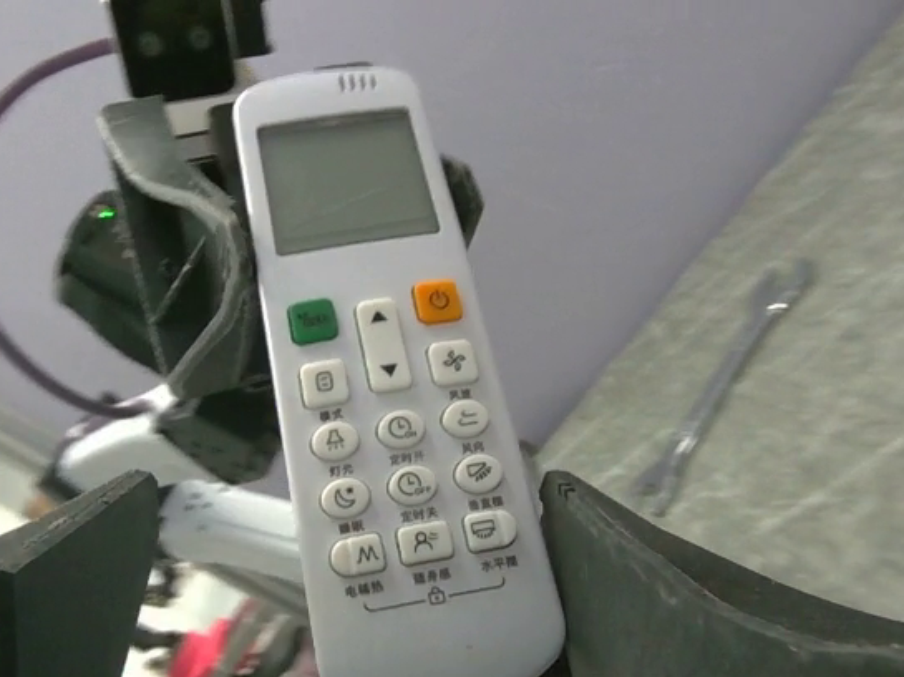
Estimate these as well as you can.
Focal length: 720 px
<question>What is the Euclidean distance from the gripper fingertips to the remote control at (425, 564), in centimeters?</question>
<answer>3.2cm.</answer>
